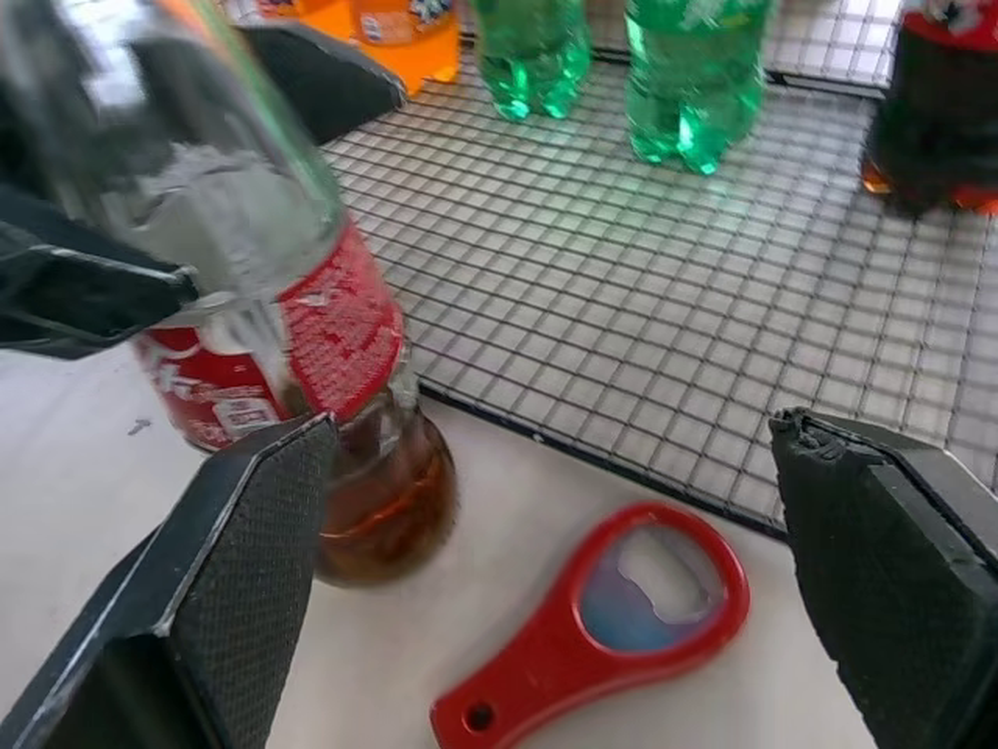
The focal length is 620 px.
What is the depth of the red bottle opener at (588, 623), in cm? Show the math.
True span ~ 9.0 cm
Edge pixels: (440, 697), (732, 552)
Span in pixels = sqrt((732 - 440)**2 + (697 - 552)**2) = 326 px
Depth = focal length * true span / span in pixels = 620 * 9.0 / 326 = 17.1 cm
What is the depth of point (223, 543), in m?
0.065
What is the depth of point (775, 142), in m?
0.301
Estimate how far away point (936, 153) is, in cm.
23.3
